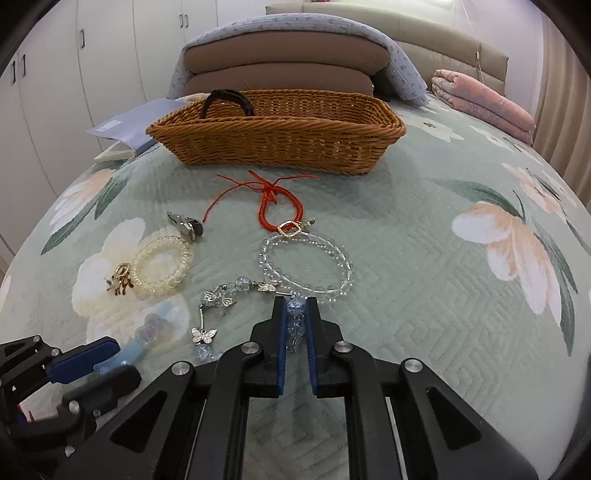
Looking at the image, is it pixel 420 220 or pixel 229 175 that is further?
pixel 229 175

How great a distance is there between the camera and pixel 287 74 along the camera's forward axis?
1.651 ft

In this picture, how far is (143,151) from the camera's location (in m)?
0.317

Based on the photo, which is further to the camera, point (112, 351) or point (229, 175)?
point (229, 175)

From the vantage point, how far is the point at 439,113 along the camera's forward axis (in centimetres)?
57.3

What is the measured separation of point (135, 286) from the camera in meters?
0.135

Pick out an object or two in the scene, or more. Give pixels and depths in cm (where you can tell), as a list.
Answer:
- blue-bead butterfly bracelet [295,306]
- wicker basket [275,134]: 18.8 cm
- clear bead bracelet [306,264]
- folded pink blanket [484,101]
- red cord bracelet [280,210]

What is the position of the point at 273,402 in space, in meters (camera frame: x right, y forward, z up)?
(-0.010, 0.092, -0.077)

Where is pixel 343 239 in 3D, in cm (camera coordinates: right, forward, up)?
(3.6, 16.3, 0.5)

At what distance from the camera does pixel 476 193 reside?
214 millimetres

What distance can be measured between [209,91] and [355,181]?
0.627m

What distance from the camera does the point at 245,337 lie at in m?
0.116

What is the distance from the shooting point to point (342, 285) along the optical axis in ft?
0.444

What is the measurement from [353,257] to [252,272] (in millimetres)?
69

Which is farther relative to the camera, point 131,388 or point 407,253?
point 407,253

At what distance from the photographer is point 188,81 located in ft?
1.845

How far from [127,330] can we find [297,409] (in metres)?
0.117

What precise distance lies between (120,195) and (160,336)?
0.214 metres
